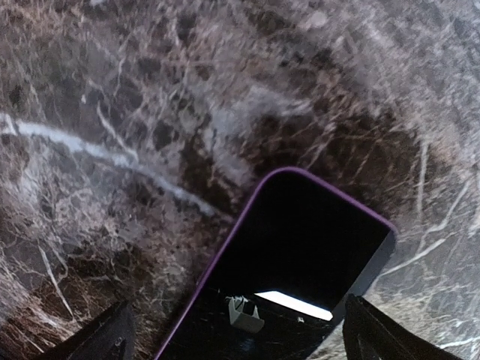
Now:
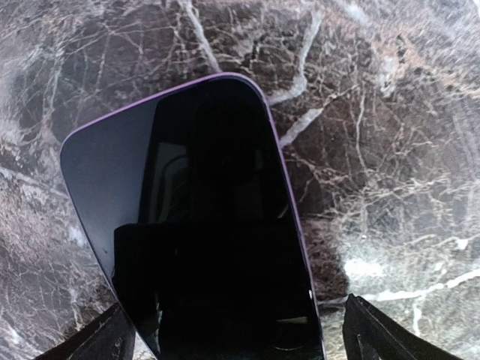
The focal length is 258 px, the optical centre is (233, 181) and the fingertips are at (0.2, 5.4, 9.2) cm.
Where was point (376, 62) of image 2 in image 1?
[474, 218]
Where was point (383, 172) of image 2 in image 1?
[449, 277]
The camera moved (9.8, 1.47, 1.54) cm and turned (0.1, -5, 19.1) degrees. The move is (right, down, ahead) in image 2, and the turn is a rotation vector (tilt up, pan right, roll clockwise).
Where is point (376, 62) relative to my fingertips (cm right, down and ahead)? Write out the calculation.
Match in image 1: (474, 218)
Lens distortion: too large to triangulate
Depth by eye: about 7.5 cm
Right of the camera: about 5.1 cm
Down from the camera: about -4.2 cm
From the fingertips = (right, down, depth) - fingertips = (5.1, -4.2, 7.5) - (0.2, 5.4, 9.2) = (4.9, -9.6, -1.7) cm
Would the fingertips close on that exact spot? no
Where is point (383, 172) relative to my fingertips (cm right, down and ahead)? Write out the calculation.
Match in image 1: (449, 277)
Lens distortion: too large to triangulate
Depth by eye: about 8.3 cm
Right of the camera: about 5.5 cm
Down from the camera: about -0.3 cm
From the fingertips = (right, down, depth) - fingertips = (5.5, -0.3, 8.3) - (0.2, 5.4, 9.2) = (5.3, -5.7, -0.9) cm
Would the fingertips close on that exact spot? no
